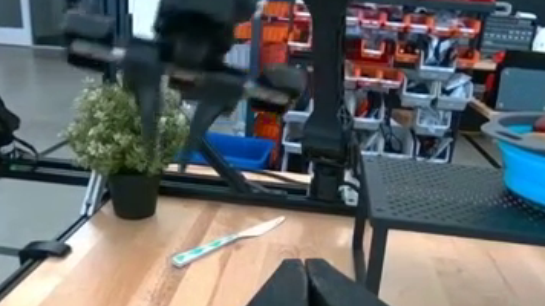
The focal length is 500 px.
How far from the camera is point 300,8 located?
2.668 metres

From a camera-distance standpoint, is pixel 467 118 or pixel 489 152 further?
pixel 489 152

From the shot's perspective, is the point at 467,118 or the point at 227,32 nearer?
the point at 227,32

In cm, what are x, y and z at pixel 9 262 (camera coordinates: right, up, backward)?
(-117.4, -48.8, -211.7)

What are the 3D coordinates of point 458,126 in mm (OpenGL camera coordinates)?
(896, 125, -2435)

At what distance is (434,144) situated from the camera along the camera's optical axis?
2.436 m

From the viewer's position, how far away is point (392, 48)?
2408 millimetres

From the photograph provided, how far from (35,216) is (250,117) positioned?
1.324 m

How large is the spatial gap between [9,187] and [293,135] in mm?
1765

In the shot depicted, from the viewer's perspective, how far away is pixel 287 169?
2632 mm

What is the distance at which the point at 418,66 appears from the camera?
2.360 m

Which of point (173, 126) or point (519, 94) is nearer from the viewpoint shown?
point (173, 126)

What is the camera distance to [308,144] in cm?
80.0

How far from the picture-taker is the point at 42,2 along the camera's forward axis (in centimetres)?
522.9

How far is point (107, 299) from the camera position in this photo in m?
0.546

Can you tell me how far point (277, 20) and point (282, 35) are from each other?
8.6 centimetres

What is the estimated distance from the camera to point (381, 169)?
64.8 cm

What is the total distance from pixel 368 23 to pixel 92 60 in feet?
6.916

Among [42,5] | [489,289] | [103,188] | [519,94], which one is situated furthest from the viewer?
[42,5]

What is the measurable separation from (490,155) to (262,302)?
4.207 meters

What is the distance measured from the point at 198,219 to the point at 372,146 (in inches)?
75.23

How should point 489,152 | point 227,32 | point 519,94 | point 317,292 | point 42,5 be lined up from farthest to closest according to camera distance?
point 42,5
point 489,152
point 519,94
point 227,32
point 317,292

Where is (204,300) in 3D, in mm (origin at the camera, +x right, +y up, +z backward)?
(-80, -173, -562)
